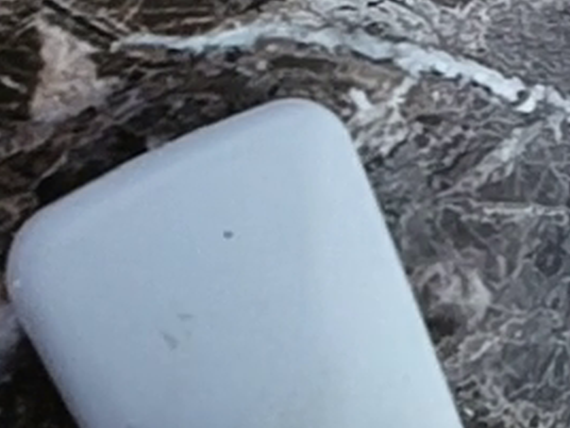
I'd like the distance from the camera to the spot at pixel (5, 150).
About 9.7 centimetres.
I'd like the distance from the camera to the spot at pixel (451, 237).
About 14.3 centimetres.
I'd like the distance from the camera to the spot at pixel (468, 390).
About 14.2 centimetres.
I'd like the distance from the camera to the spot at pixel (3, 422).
About 9.3 centimetres.
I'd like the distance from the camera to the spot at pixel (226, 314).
About 9.3 centimetres.
